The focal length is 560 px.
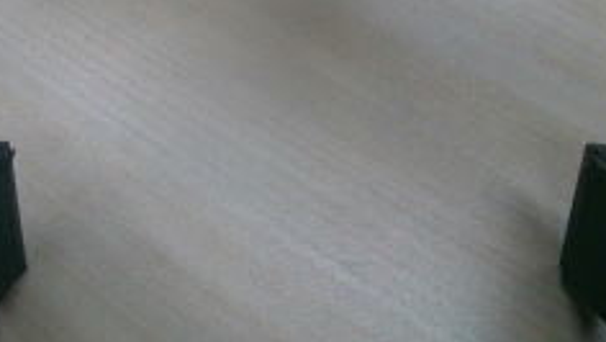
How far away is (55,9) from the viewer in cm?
11.5

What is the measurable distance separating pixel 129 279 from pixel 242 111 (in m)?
0.038

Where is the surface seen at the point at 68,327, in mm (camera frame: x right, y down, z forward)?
(-40, 26, 92)

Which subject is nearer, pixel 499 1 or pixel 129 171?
pixel 129 171

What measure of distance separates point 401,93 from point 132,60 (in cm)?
5.6

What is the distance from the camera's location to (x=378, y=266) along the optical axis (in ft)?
0.336

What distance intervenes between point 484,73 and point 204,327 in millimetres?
76

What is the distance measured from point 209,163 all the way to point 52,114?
0.109 feet

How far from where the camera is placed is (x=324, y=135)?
11.1 centimetres

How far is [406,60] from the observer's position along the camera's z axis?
0.391ft

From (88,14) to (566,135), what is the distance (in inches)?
4.02

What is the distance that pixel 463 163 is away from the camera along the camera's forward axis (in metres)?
0.112

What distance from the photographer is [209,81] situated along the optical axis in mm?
112

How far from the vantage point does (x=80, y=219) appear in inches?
3.90

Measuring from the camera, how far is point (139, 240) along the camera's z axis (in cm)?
9.9

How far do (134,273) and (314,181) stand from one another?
3.7 cm

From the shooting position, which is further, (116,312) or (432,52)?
(432,52)

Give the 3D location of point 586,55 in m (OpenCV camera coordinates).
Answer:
(0.060, -0.025, 0.124)

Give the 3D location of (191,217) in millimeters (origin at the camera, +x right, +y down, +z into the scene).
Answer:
(-21, 8, 102)

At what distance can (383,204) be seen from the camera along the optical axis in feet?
0.351

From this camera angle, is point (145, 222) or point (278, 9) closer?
point (145, 222)
